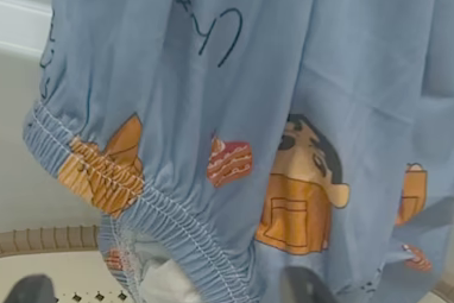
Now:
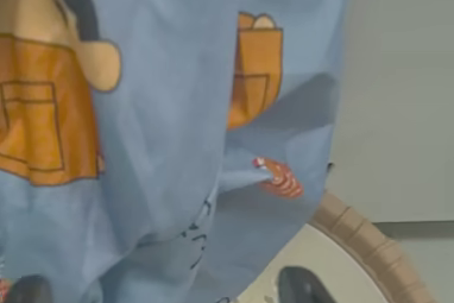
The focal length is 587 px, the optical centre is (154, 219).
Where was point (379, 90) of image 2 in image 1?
out of view
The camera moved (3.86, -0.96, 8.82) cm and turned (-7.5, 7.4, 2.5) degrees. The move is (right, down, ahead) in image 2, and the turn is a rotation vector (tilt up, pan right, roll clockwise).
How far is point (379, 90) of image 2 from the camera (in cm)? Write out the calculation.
Same point in image 1: out of view, so can't triangulate
Estimated depth ≈ 20.6 cm
